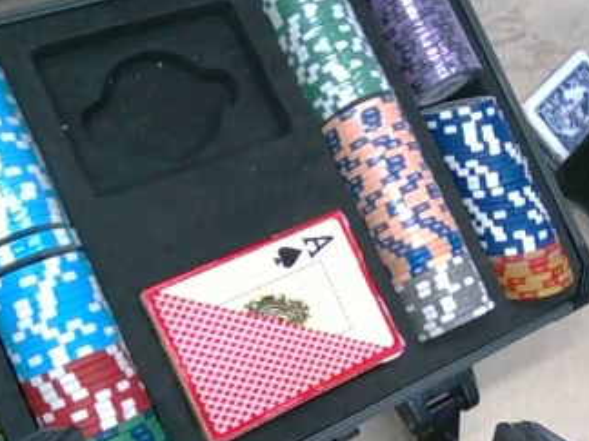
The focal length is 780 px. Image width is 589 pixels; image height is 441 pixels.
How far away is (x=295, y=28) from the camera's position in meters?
0.350

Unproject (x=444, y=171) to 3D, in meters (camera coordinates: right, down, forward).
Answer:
(0.069, -0.022, 0.362)

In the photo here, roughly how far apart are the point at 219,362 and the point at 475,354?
0.387 ft

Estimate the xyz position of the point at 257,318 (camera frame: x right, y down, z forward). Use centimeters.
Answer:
(-1.4, 3.9, 30.6)

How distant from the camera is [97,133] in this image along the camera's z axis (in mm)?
340

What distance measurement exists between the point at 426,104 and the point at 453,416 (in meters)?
0.148

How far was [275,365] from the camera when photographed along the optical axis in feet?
0.992

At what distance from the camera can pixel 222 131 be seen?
0.349 metres

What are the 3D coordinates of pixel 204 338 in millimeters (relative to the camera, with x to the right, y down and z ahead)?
(-34, 45, 297)

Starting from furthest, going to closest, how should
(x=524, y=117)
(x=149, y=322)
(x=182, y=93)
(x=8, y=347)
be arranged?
(x=524, y=117)
(x=182, y=93)
(x=149, y=322)
(x=8, y=347)

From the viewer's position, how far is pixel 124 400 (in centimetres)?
27.5

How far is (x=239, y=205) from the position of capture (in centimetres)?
32.6

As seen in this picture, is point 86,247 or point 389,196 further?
point 389,196

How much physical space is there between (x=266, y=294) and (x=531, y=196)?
138 millimetres

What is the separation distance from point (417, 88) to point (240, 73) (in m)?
0.081

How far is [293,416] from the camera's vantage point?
1.009 feet

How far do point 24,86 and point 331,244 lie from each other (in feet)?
0.445

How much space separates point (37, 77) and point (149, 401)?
0.446 feet

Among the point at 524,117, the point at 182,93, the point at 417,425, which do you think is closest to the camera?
the point at 417,425

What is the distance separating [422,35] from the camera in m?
0.365

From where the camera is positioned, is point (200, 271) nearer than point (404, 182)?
Yes

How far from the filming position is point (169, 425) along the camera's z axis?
0.956ft

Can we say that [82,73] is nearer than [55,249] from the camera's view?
No
